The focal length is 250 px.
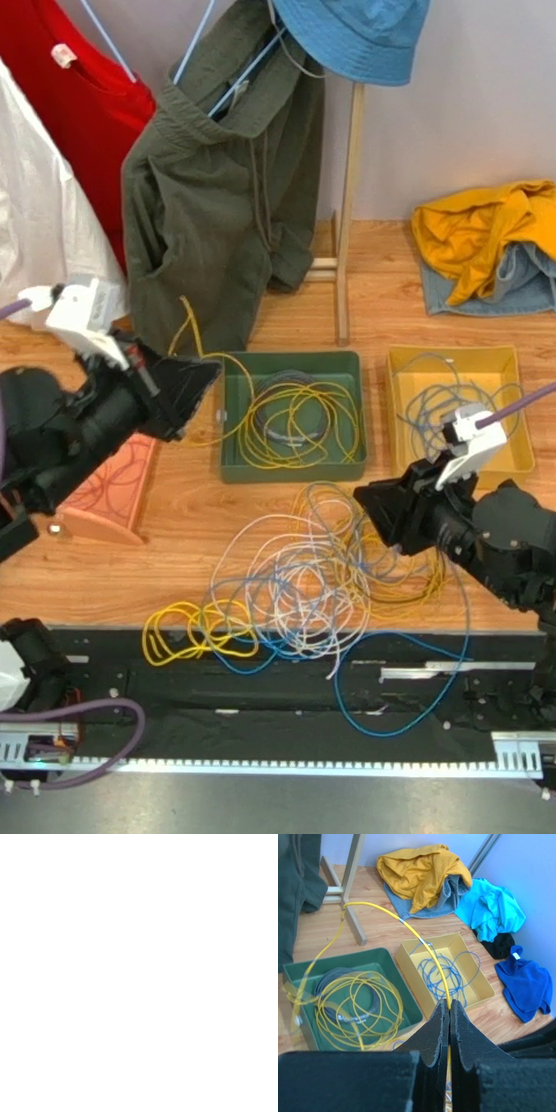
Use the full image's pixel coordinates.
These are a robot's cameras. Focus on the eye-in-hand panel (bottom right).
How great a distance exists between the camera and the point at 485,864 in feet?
2.985

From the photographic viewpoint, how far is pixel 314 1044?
401 millimetres

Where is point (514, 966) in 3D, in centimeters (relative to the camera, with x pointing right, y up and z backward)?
(29.9, 2.0, -73.8)

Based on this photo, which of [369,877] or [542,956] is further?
[542,956]

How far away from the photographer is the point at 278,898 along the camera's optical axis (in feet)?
1.514

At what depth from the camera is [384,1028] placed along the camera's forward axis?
1.701 feet

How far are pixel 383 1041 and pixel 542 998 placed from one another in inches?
18.94

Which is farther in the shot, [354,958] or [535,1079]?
[354,958]

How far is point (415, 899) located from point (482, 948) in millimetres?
254

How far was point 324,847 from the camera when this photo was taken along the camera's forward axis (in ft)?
2.159

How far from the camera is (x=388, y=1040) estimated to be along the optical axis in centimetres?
50.4

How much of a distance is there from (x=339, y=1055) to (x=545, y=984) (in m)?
0.776

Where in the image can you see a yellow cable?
(424,944)

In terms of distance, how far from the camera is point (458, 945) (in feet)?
2.245

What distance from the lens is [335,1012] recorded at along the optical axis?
1.609ft

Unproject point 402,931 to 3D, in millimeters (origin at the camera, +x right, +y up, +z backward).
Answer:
(-37, 112, -681)

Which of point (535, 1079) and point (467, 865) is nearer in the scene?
point (535, 1079)

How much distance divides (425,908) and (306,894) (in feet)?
1.062

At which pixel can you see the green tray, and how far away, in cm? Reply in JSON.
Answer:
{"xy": [337, 960], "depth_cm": 50.9}
